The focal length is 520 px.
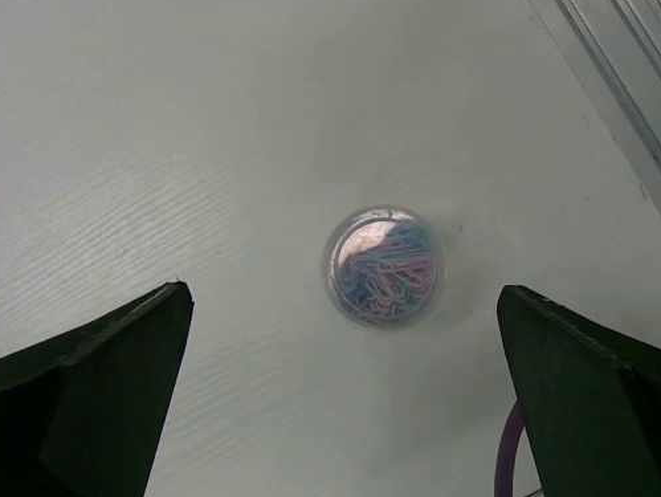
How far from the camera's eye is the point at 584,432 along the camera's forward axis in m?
0.096

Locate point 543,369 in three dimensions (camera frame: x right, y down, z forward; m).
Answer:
(0.047, 0.027, 0.115)

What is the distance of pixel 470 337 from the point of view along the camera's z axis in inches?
11.21

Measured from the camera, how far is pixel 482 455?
0.923 ft

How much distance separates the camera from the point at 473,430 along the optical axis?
0.282 meters

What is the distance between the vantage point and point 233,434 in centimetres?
29.1

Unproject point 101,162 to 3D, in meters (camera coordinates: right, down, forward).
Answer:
(-0.134, -0.051, 0.305)

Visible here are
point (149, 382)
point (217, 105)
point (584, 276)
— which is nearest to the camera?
point (149, 382)

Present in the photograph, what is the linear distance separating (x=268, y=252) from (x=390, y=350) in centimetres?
8.6

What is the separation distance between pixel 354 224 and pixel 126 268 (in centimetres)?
13.7

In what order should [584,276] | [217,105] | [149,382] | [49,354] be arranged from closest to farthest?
[49,354] < [149,382] < [584,276] < [217,105]

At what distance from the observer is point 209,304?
29.6cm

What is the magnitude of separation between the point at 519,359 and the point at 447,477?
0.589 ft

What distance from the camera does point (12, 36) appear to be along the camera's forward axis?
31.4 centimetres

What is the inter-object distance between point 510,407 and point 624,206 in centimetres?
12.7

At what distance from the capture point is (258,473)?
0.949 feet

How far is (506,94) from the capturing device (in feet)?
0.951

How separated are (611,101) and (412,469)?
0.791 feet

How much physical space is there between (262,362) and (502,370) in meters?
0.131

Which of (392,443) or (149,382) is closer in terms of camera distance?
(149,382)

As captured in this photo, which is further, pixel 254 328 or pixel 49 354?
pixel 254 328

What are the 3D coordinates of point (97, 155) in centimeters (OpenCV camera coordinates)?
(-13.7, -5.5, 30.6)
